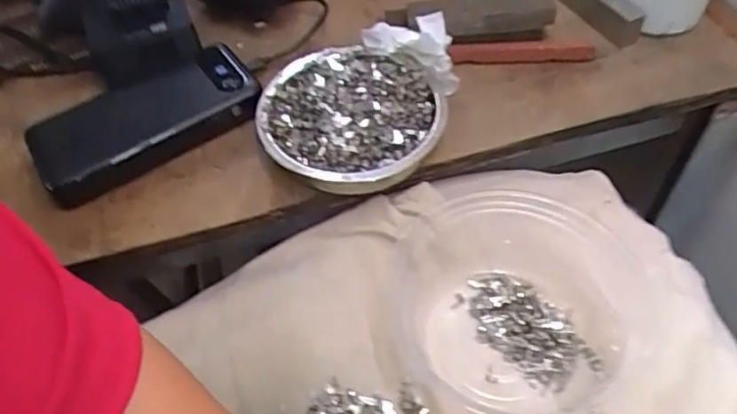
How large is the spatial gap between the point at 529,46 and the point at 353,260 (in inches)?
8.21

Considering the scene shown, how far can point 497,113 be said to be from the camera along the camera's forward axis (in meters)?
0.397

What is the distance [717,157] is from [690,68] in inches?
3.46

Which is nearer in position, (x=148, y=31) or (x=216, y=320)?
(x=216, y=320)

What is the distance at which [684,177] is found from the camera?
19.11 inches

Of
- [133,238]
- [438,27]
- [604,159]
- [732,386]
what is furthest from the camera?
[604,159]

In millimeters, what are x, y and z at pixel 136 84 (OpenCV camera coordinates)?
(-169, -89, 429)

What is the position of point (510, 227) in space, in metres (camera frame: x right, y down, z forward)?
(0.085, 0.013, 0.355)

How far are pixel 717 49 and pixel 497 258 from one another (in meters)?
0.231

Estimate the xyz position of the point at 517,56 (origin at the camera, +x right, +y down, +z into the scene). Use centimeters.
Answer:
(11.1, -11.2, 43.9)

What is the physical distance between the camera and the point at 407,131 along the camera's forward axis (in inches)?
15.21

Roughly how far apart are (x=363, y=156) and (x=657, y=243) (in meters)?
0.208

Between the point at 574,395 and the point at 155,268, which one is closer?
the point at 574,395

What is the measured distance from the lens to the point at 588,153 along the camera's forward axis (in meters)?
0.446

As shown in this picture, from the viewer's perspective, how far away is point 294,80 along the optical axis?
0.425 metres

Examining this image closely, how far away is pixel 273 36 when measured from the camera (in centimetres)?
50.2

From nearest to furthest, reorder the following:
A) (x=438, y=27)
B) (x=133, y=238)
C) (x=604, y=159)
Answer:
(x=133, y=238)
(x=438, y=27)
(x=604, y=159)

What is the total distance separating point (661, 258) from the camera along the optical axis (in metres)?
0.392

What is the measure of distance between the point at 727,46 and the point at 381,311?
311 mm

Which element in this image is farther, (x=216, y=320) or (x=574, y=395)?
(x=216, y=320)

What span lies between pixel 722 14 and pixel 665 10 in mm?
39

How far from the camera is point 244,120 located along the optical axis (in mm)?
417

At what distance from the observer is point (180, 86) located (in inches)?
16.99
